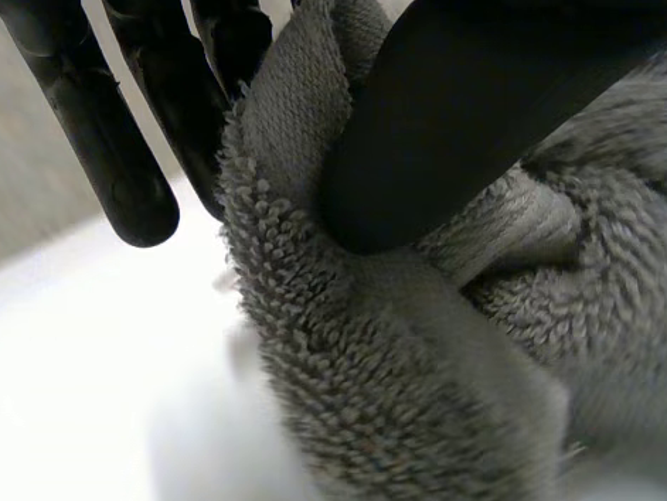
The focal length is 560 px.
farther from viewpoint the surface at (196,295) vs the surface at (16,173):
the surface at (16,173)
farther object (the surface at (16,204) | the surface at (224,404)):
the surface at (16,204)
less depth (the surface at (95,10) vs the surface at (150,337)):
the surface at (150,337)
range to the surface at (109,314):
16 inches
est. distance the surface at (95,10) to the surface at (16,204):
10 inches
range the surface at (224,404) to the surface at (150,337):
4 inches
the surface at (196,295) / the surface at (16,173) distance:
15 inches
